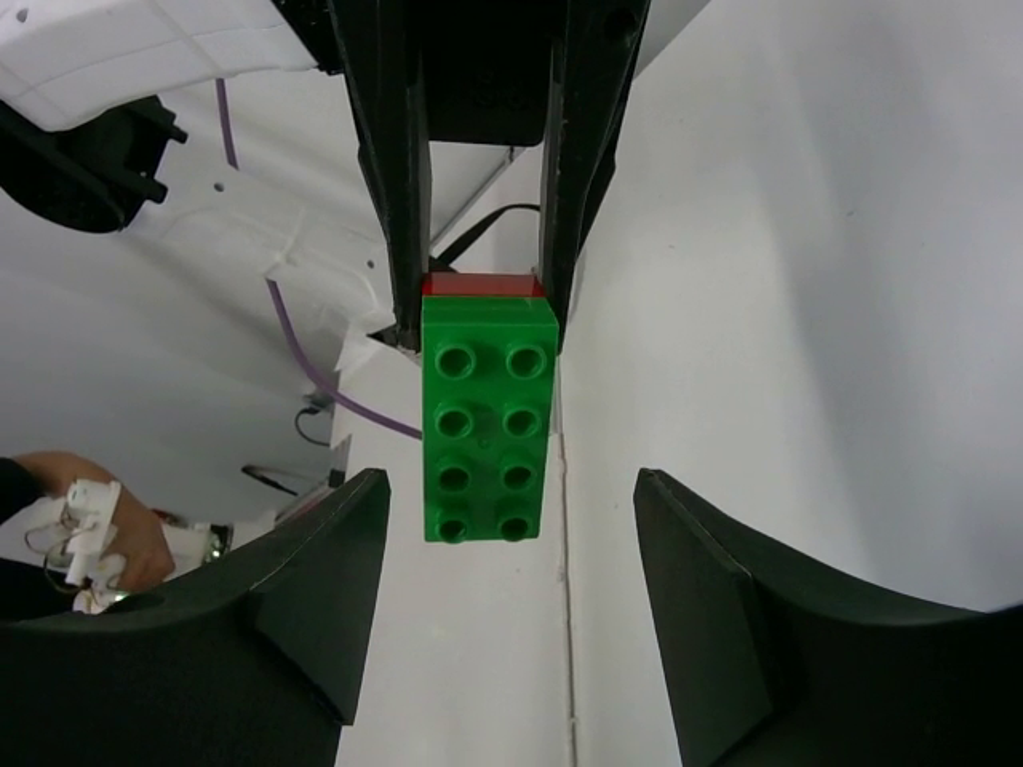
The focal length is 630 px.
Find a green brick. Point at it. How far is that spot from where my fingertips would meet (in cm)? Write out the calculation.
Where the fingertips would meet: pixel (511, 482), depth ≈ 14.9 cm
Green brick: pixel (488, 347), depth ≈ 14.3 cm
Forward = object depth - fingertip depth = 14.3 - 14.9 = -0.6 cm
Right of the fingertips ≈ -0.5 cm
Down from the fingertips ≈ -3.1 cm
Distance = √(forward² + right² + down²) = √((-0.6)² + (-0.5)² + (-3.1)²) = 3.2 cm
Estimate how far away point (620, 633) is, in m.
0.437
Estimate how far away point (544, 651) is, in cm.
48.8
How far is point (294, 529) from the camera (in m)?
0.104
